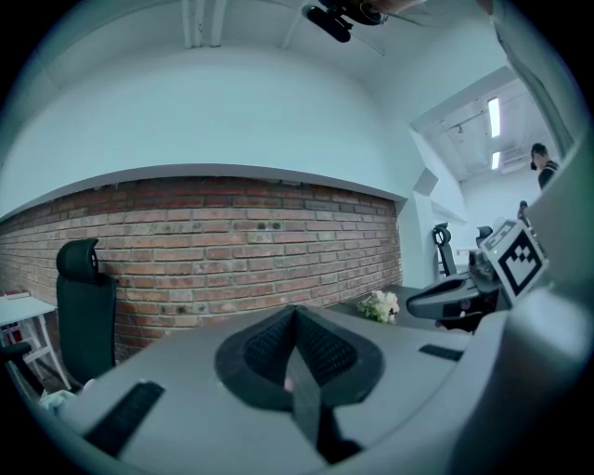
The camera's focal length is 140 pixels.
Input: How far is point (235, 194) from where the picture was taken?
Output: 603 millimetres.
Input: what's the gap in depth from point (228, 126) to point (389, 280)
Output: That's about 443 millimetres.
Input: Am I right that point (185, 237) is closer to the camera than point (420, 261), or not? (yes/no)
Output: Yes
